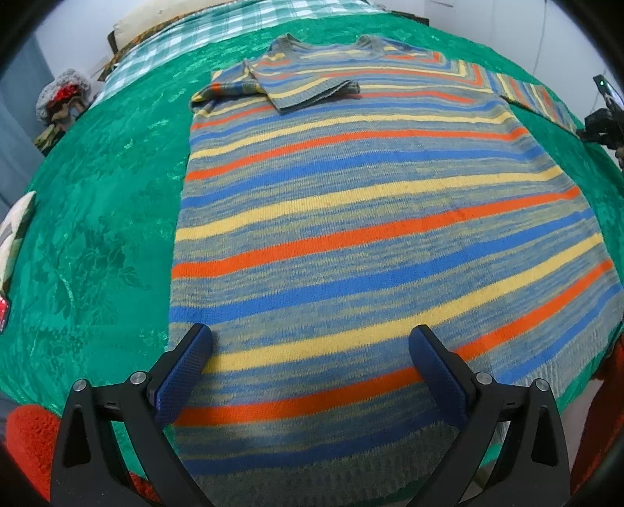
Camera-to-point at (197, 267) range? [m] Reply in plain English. 0.132 m or so.
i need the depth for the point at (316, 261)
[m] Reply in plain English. I'd say 0.127 m.
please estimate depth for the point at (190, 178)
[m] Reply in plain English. Somewhere near 0.169 m.
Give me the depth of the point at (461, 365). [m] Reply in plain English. I'd estimate 0.069 m.
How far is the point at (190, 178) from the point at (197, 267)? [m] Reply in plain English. Straight line: 0.083 m.
